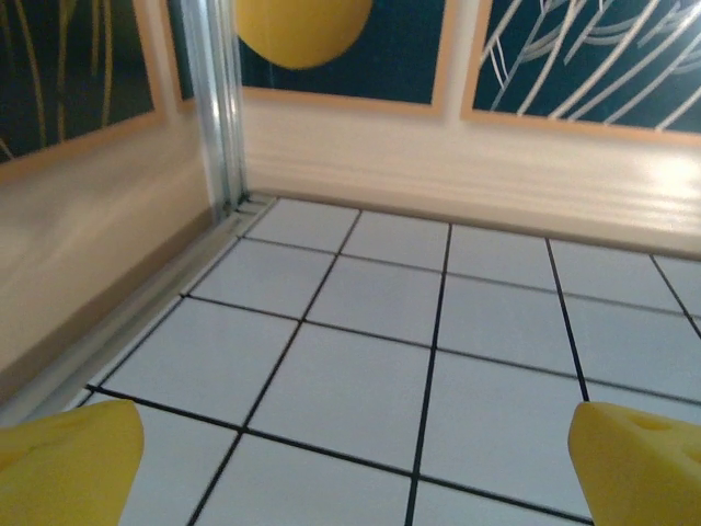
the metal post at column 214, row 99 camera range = 0.48m
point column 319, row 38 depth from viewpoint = 0.45m
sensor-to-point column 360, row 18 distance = 0.43m
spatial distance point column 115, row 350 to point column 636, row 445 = 0.31m
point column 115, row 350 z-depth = 0.29m
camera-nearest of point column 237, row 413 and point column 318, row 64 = point column 237, row 413
